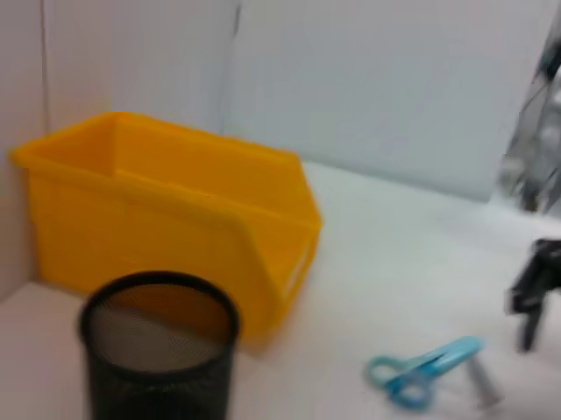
| relative depth point (267, 34) wrt the scissors at pixel (425, 372) | 349 mm |
| point (512, 105) distance to camera | 708 mm |
| point (16, 30) observed depth | 368 mm |
| 3D distance between the yellow bin at pixel (167, 220) and the pen holder at pixel (159, 351) | 92 mm |
| farther object (point (21, 211) | the pen holder at pixel (159, 351)) | Point (21, 211) |
